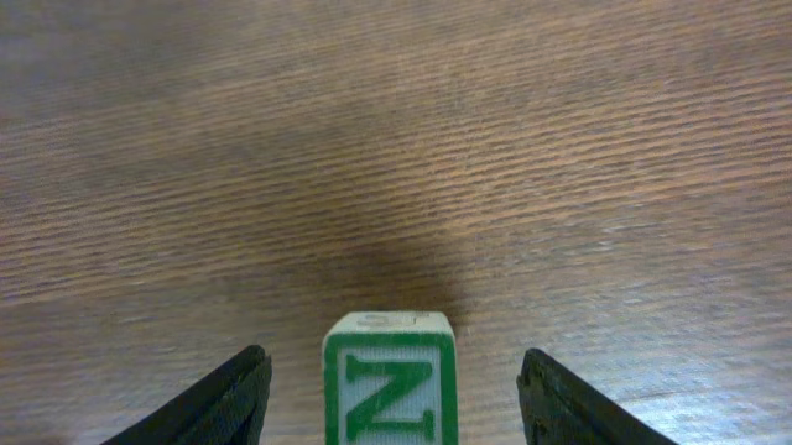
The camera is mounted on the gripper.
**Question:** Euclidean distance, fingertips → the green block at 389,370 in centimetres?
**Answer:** 0.8 centimetres.

